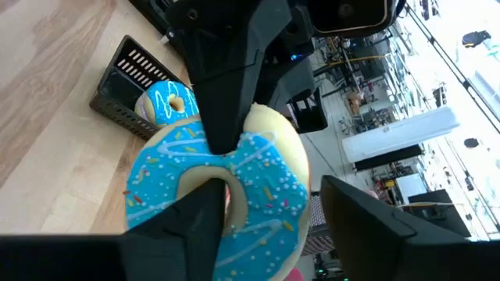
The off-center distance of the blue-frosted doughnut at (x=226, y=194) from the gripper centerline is 2.0 cm left.
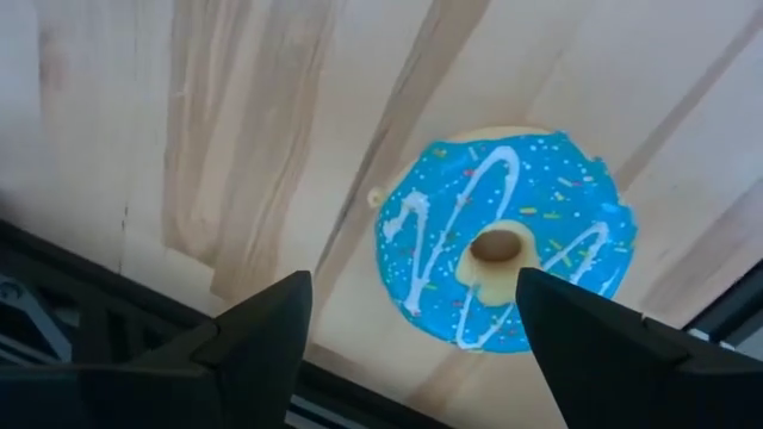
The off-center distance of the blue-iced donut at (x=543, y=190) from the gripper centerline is 3.4 cm right.
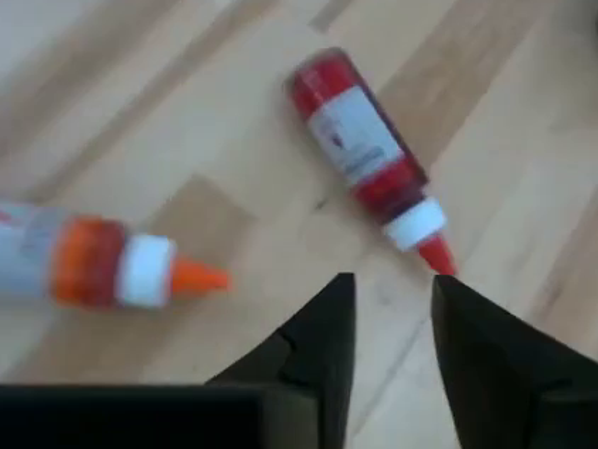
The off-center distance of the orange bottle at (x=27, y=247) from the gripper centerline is 12.6 cm left.
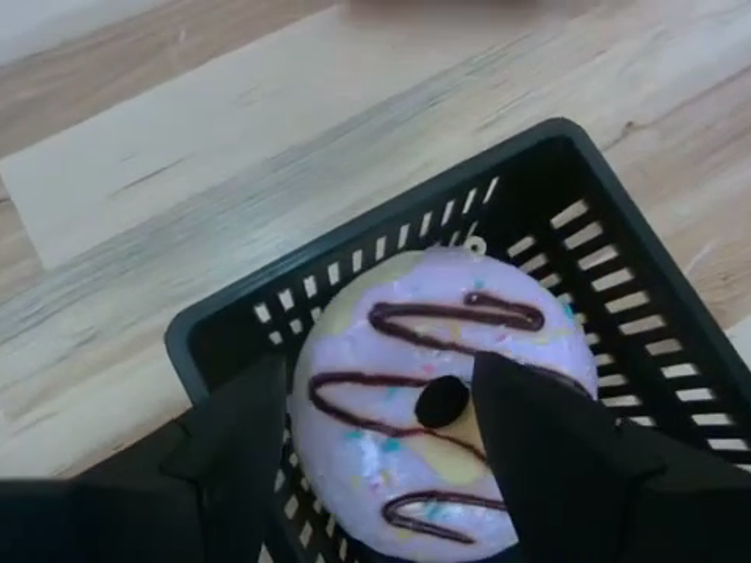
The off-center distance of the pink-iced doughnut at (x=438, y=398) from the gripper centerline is 1.4 cm right.
